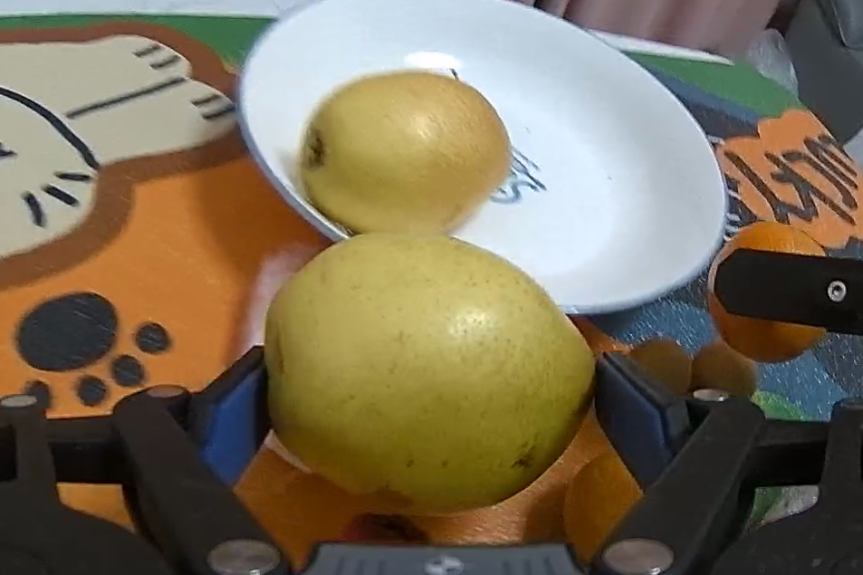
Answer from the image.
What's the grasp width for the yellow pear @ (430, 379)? 63 mm
